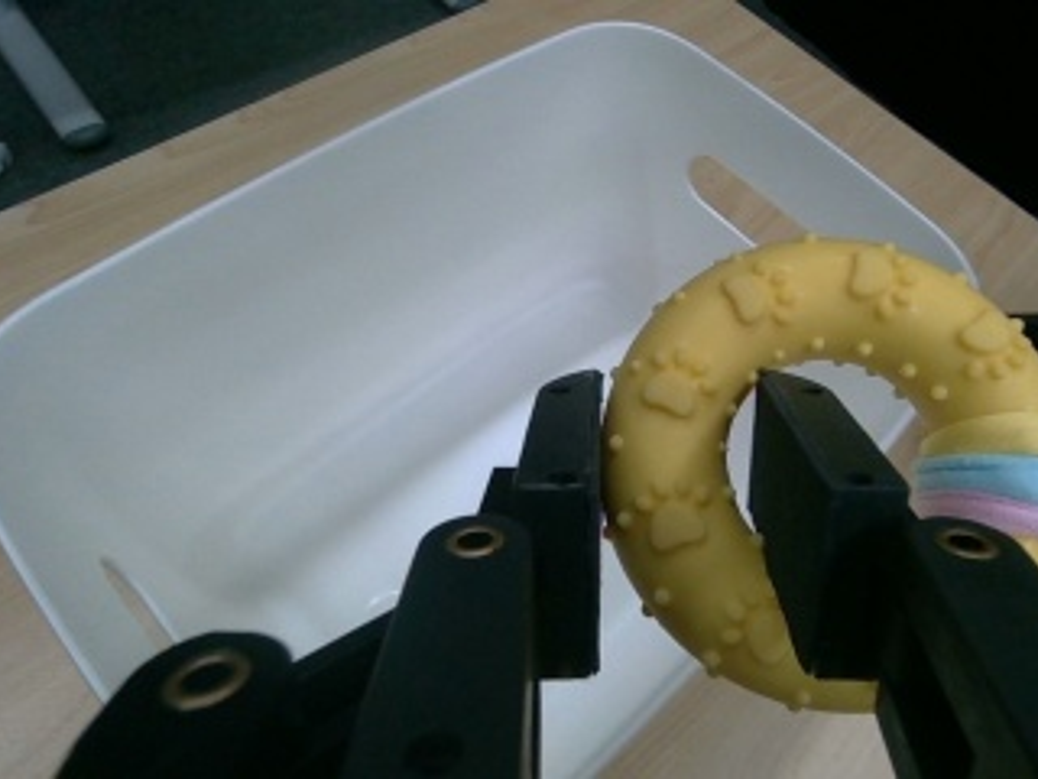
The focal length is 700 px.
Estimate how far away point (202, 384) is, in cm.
24.5
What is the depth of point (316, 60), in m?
1.231
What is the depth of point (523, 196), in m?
0.314
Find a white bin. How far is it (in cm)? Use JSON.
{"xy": [296, 326], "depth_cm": 26.3}
